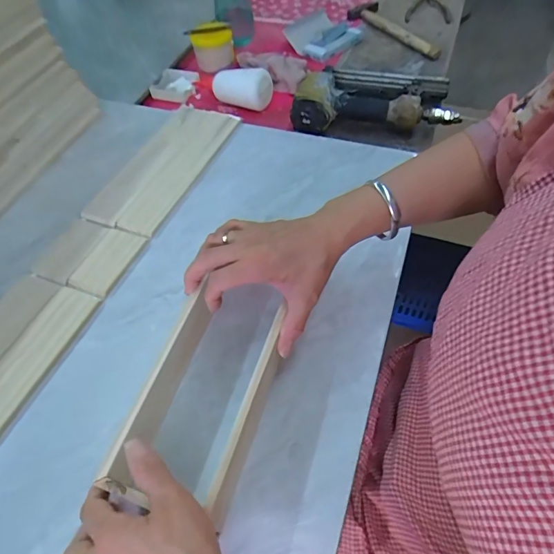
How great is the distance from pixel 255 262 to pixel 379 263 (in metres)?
0.18

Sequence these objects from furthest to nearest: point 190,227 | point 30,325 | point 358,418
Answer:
point 190,227, point 30,325, point 358,418

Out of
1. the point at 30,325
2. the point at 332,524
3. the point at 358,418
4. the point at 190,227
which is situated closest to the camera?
the point at 332,524

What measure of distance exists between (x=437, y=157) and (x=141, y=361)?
1.196 ft

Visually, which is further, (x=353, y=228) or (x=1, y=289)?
(x=1, y=289)

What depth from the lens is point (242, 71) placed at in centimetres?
69.9

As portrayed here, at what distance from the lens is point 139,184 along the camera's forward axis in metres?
0.58

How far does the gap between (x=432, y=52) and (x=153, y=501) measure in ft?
2.78

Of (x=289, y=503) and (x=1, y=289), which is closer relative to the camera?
(x=289, y=503)

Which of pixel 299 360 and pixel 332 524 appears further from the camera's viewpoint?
pixel 299 360

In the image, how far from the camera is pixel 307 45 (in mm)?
811

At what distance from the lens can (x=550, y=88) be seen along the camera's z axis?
284mm

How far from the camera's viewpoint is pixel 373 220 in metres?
0.38

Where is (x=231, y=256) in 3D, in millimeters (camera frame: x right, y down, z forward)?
(-43, -19, 385)

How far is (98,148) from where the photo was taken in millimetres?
643

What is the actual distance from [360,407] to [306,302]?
118 mm

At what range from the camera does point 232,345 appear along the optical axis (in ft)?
1.44

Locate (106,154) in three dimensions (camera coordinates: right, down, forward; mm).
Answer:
(-268, -192, 633)

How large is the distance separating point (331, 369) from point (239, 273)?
0.462 ft

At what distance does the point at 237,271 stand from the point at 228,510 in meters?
0.21

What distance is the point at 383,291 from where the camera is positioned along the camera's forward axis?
0.47m

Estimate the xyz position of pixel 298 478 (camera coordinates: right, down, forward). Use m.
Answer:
(0.019, 0.181, 0.364)

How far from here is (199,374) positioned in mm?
422
